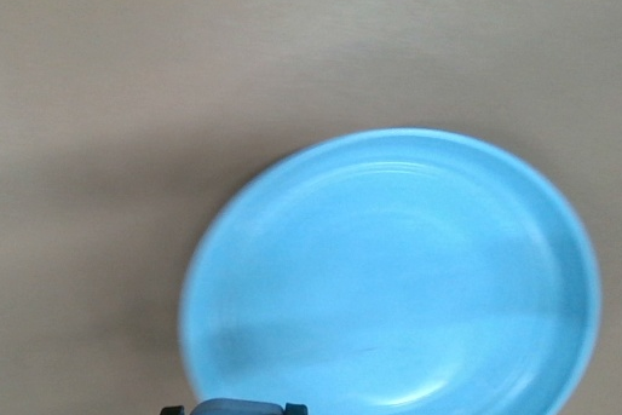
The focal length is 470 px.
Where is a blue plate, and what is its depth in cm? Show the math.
Location: (397, 283)
Edge pixels: (221, 212), (576, 381)
Size in the image = √((576 - 221)² + (381 - 212)²) = 393 px
Physical size ≈ 19.3 cm
Distance = focal length × physical size / size in the image = 470 × 19.3 / 393 = 23.1 cm
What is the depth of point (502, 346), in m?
0.24
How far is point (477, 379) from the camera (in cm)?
25.1
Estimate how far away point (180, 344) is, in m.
0.26
